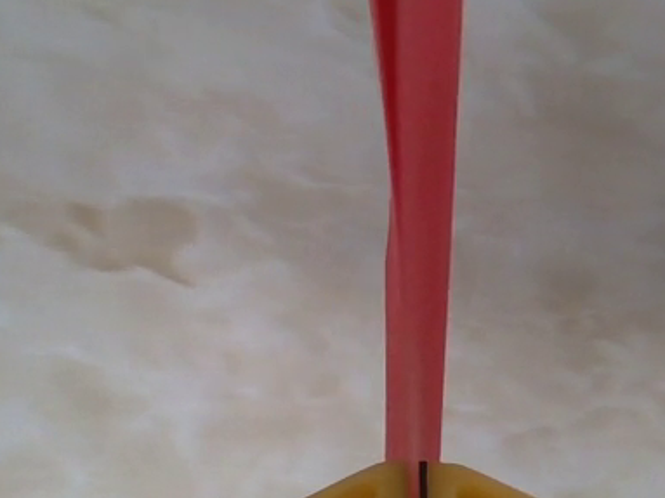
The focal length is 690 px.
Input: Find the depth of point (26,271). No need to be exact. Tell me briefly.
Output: The depth of point (26,271) is 23 cm.
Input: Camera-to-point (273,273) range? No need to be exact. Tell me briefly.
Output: Point (273,273) lies at roughly 23 cm from the camera.
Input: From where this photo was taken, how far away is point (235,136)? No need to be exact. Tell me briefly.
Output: Point (235,136) appears at a camera distance of 24 cm.
